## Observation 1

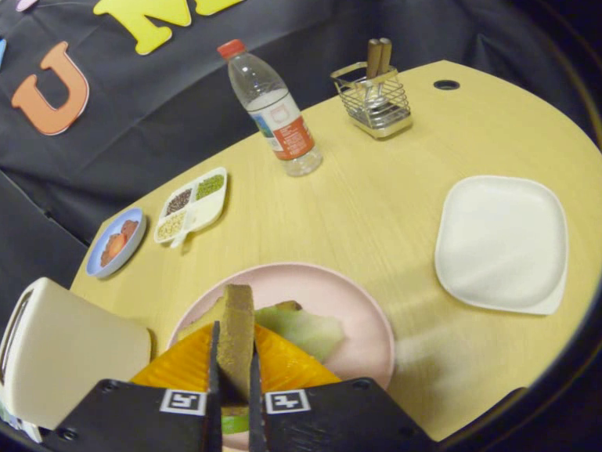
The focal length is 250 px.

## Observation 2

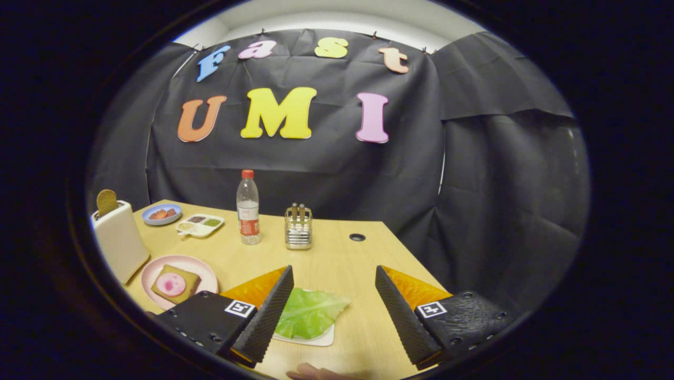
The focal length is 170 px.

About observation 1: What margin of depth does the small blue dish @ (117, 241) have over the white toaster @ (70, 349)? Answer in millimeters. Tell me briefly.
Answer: About 320 millimeters.
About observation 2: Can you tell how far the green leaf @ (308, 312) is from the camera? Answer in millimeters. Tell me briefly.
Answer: About 205 millimeters from the camera.
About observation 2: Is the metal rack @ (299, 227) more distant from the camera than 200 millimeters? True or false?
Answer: true
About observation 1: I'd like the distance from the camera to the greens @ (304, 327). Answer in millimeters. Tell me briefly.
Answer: 182 millimeters or so.
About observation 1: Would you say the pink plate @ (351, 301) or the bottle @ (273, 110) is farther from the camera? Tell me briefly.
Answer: The bottle.
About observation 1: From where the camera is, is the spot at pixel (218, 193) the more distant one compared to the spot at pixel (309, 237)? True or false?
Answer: true
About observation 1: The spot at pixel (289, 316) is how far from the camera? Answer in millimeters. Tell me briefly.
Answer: Maybe 190 millimeters.
